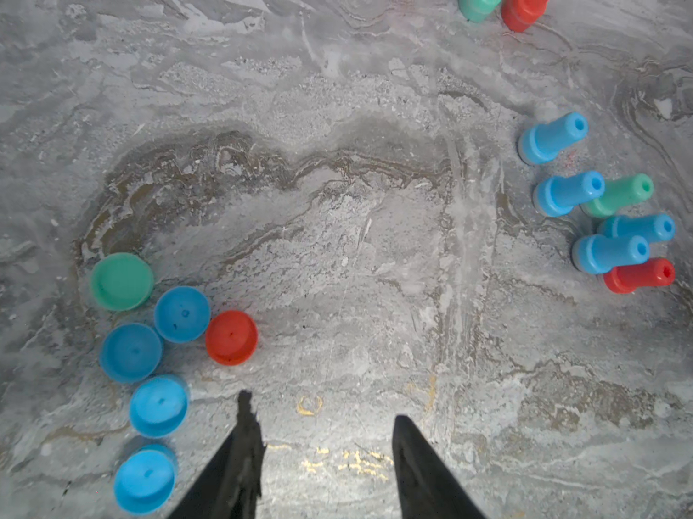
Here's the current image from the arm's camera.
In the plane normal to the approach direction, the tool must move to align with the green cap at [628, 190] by 20cm right and 3cm up.
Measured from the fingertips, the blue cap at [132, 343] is 11cm away.
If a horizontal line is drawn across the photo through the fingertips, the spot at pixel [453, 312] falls above it.
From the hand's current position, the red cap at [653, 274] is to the right.
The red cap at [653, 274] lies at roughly 20cm from the camera.
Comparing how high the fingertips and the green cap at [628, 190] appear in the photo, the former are lower.
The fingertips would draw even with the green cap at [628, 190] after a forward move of 14cm.
